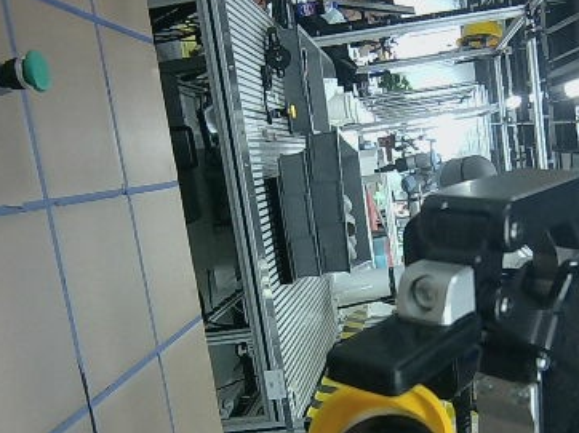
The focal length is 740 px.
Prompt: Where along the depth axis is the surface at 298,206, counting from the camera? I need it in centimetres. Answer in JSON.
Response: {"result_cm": 213.5}

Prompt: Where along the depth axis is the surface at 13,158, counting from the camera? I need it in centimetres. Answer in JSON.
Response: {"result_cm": 81.0}

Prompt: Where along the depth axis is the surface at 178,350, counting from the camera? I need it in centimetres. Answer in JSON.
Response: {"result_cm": 119.7}

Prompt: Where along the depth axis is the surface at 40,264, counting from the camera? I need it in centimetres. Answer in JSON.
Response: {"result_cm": 83.1}

